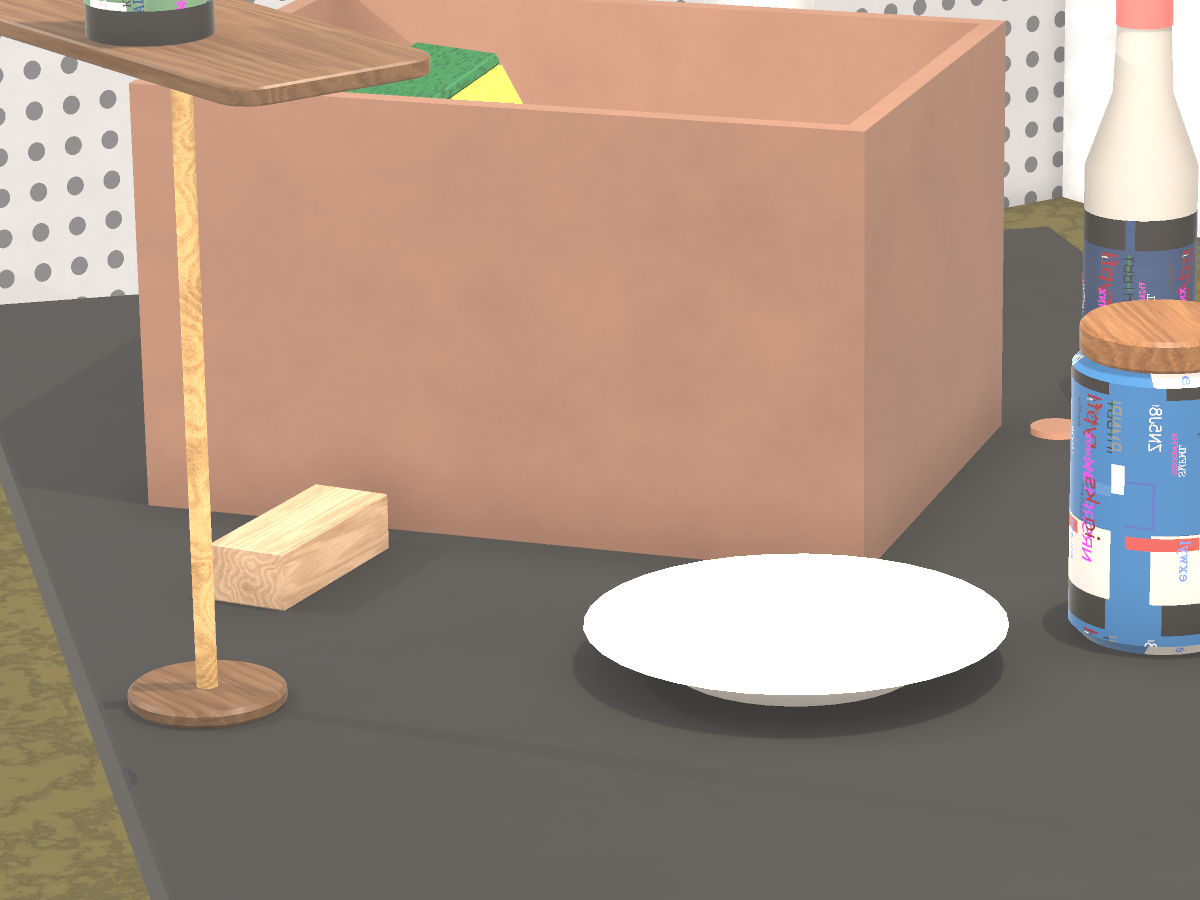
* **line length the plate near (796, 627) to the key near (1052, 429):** 0.3 m
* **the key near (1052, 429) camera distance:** 2.4 m
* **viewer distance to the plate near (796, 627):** 2.1 m
